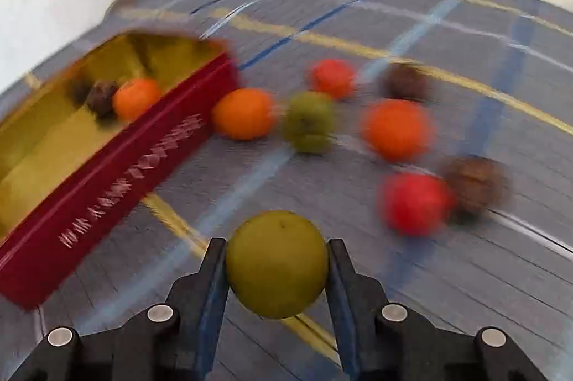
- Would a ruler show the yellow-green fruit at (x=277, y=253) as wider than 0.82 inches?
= yes
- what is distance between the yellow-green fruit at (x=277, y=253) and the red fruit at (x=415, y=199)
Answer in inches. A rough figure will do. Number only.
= 3
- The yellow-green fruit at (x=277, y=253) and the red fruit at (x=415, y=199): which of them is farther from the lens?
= red fruit
